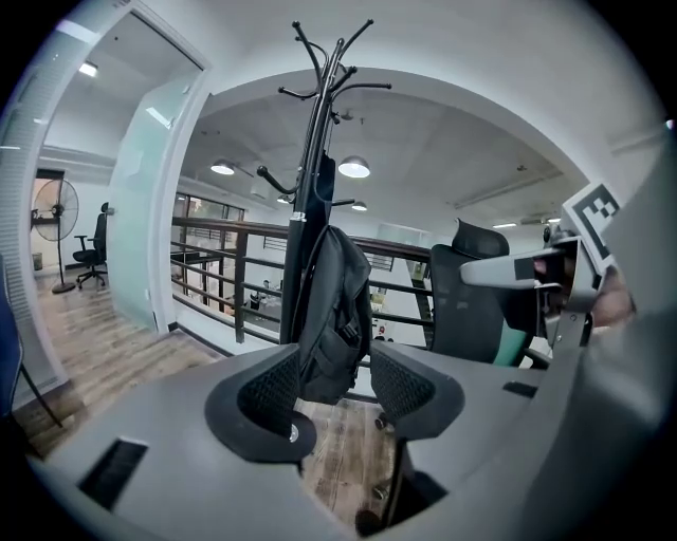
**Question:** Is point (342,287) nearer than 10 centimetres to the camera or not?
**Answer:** no

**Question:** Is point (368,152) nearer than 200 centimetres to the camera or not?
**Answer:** no

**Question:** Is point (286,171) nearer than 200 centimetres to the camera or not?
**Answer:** no

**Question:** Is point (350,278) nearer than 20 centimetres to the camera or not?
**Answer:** no

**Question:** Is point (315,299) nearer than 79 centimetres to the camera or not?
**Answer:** yes

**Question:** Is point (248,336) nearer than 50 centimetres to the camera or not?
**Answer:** no

